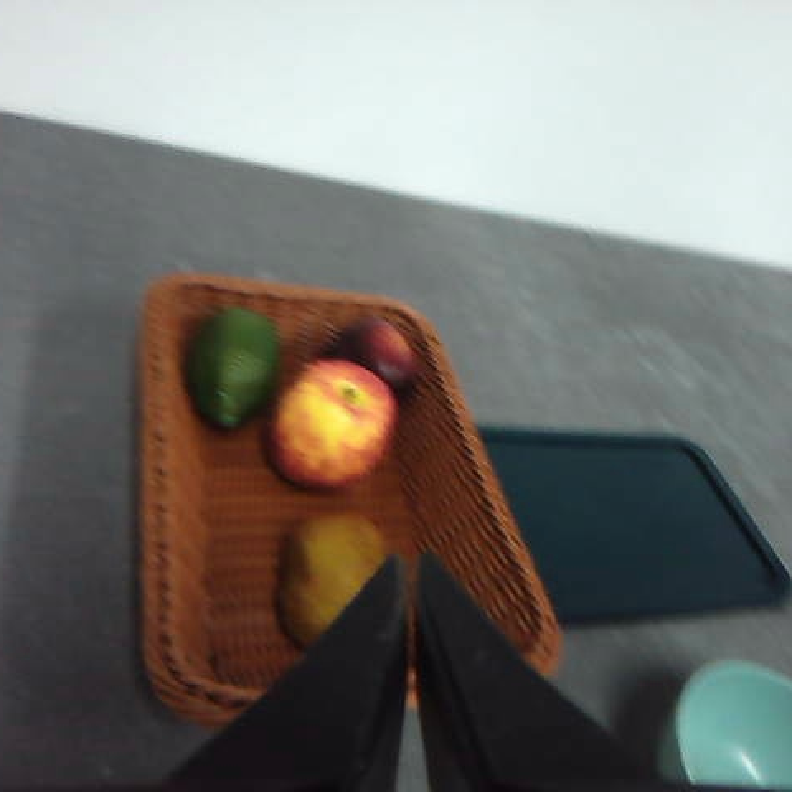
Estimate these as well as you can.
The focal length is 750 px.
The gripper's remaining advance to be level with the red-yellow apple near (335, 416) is 28 centimeters.
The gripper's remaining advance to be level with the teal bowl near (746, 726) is 23 centimeters.
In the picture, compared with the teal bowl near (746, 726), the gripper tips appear higher.
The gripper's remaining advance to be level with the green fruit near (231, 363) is 31 centimeters.
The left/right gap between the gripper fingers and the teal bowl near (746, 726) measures 19 centimeters to the right.
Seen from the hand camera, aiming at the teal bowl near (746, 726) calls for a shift down.
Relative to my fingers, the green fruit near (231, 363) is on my left.
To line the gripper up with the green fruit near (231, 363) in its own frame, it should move 11 centimeters to the left and 6 centimeters down.
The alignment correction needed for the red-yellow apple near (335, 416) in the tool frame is 4 centimeters to the left and 8 centimeters down.
